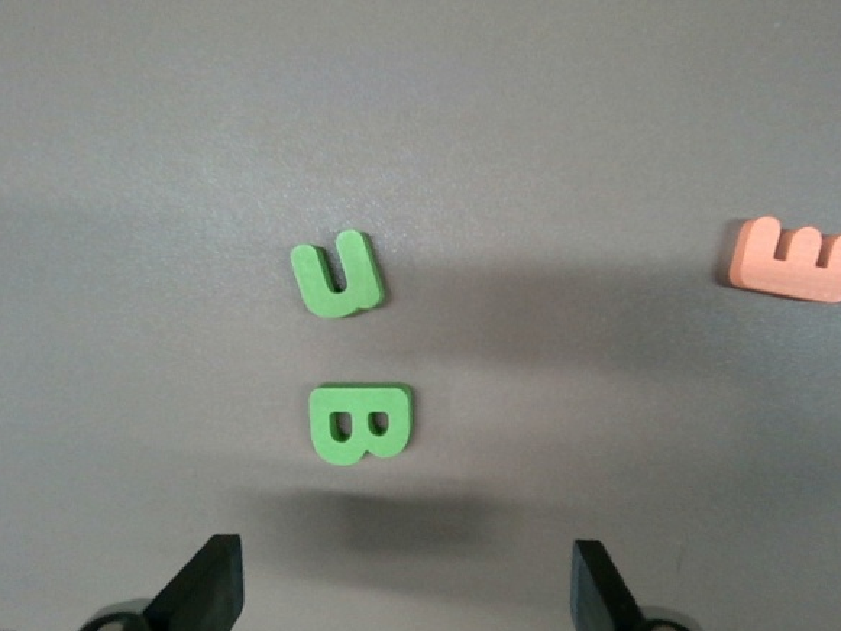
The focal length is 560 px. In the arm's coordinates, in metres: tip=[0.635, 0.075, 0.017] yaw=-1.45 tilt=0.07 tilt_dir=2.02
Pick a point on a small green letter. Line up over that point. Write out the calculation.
Small green letter: pixel (359, 401)
Where the gripper would land: (416, 534)
Offset right in the picture ≈ -0.015 m
Offset up in the picture ≈ 0.046 m
Picture right, in the arm's axes = (cos(yaw), sin(yaw)) = (cos(-1.45), sin(-1.45)) = (0.121, -0.993)
Picture up, in the arm's axes = (-sin(yaw), cos(yaw)) = (0.993, 0.121)
Move = offset right × picture right + offset up × picture up = -0.015 × (0.121, -0.993) + 0.046 × (0.993, 0.121) = (0.044, 0.020) m
Goal = tip + move = (0.635, 0.075) + (0.044, 0.020) = (0.679, 0.095) m
Length of the move = √(0.044² + 0.020²) = 0.048 m
Lined up to begin with (within 0.02 m)? 0.048 ≥ 0.02, so no
